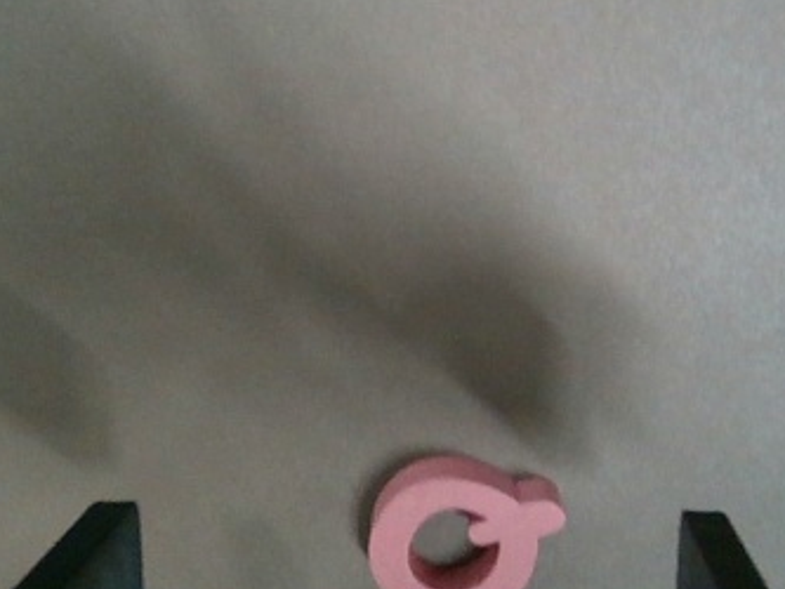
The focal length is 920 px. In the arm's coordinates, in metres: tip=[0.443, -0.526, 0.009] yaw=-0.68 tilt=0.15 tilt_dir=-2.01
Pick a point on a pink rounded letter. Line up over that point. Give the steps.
Pink rounded letter: at (512, 512)
Going straight down, the gripper lands at: (413, 522)
Offset right in the picture ~ 0.019 m
Offset up in the picture ~ 0.002 m
Picture right, in the arm's axes = (cos(yaw), sin(yaw)) = (cos(-0.68), sin(-0.68)) = (0.778, -0.629)
Picture up, in the arm's axes = (-sin(yaw), cos(yaw)) = (0.629, 0.778)
Move = offset right * picture right + offset up * picture up = 0.019 * (0.778, -0.629) + 0.002 * (0.629, 0.778) = (0.016, -0.010) m
Target = tip + move = (0.443, -0.526) + (0.016, -0.010) = (0.459, -0.536) m
Length of the move = sqrt(0.016**2 + (-0.010)**2) = 0.019 m
Lined up before the move (within 0.02 m)? 0.019 < 0.02, so yes
